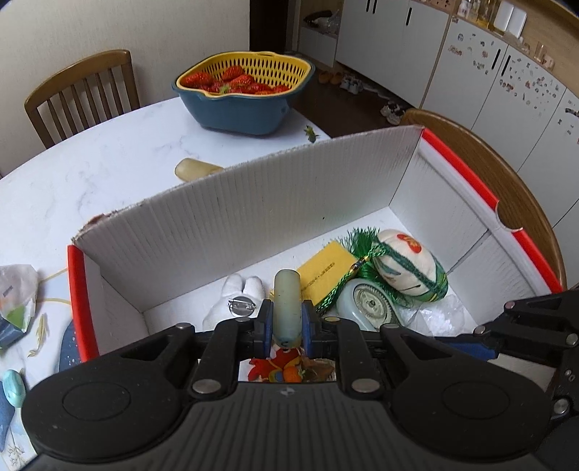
> The pale green cylinder and pixel (327, 299): which of them is farther from the lens?
pixel (327, 299)
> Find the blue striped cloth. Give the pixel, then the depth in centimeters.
I don't see the blue striped cloth anywhere in the frame.
> Tell me which of pixel (362, 112) and pixel (294, 411) is more distant from the lens.
pixel (362, 112)
